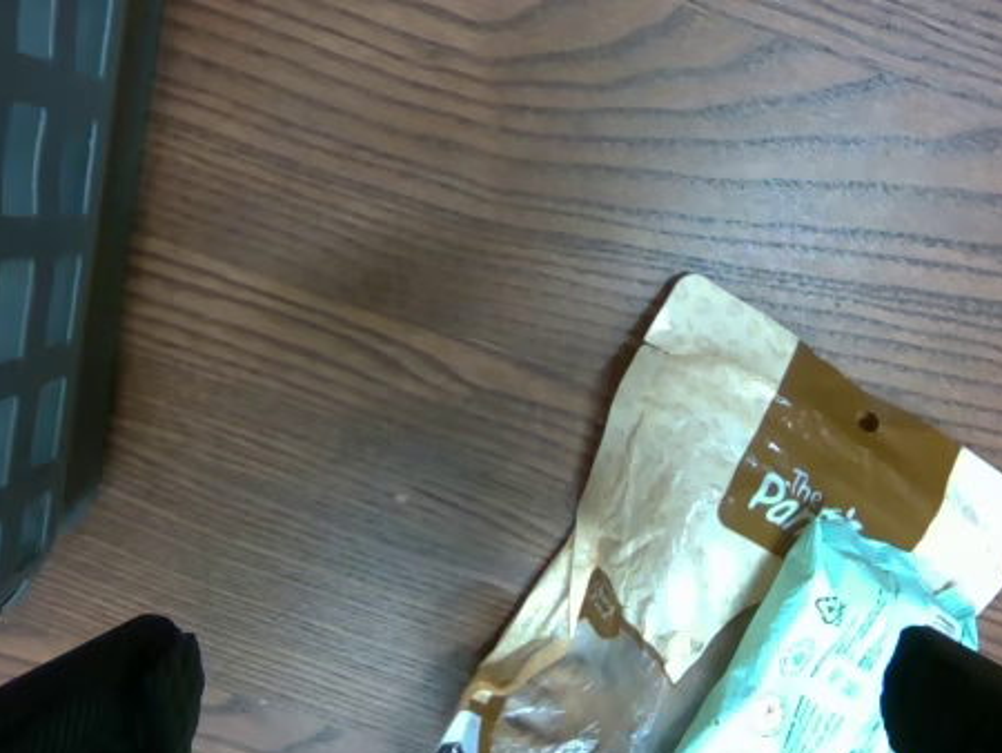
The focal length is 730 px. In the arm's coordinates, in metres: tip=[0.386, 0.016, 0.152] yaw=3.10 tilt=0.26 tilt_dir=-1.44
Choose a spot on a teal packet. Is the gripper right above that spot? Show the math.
Teal packet: pixel (831, 669)
Spot straight below the gripper: (550, 412)
Error right in the image ≈ 0.085 m
Error up in the image ≈ -0.067 m
Image right, in the arm's axes = (cos(yaw), sin(yaw)) = (cos(3.10), sin(3.10)) = (-0.999, 0.042)
Image up, in the arm's axes = (-sin(yaw), cos(yaw)) = (-0.042, -0.999)
Move = error right * image right + error up * image up = 0.085 * (-0.999, 0.042) + (-0.067) * (-0.042, -0.999) = (-0.082, 0.071) m
Goal = tip + move = (0.386, 0.016) + (-0.082, 0.071) = (0.304, 0.087) m
Length of the move = sqrt((-0.082)^2 + 0.071^2) = 0.108 m
Lined up (within 0.02 m)? 0.108 >= 0.02, so no
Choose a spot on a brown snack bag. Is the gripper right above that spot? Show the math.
Brown snack bag: pixel (711, 513)
Spot straight below the gripper: (550, 412)
Error right in the image ≈ 0.049 m
Error up in the image ≈ -0.022 m
Image right, in the arm's axes = (cos(yaw), sin(yaw)) = (cos(3.10), sin(3.10)) = (-0.999, 0.042)
Image up, in the arm's axes = (-sin(yaw), cos(yaw)) = (-0.042, -0.999)
Move = error right * image right + error up * image up = 0.049 * (-0.999, 0.042) + (-0.022) * (-0.042, -0.999) = (-0.048, 0.024) m
Goal = tip + move = (0.386, 0.016) + (-0.048, 0.024) = (0.338, 0.040) m
Length of the move = sqrt((-0.048)^2 + 0.024^2) = 0.054 m
Lined up (within 0.02 m)? 0.054 >= 0.02, so no
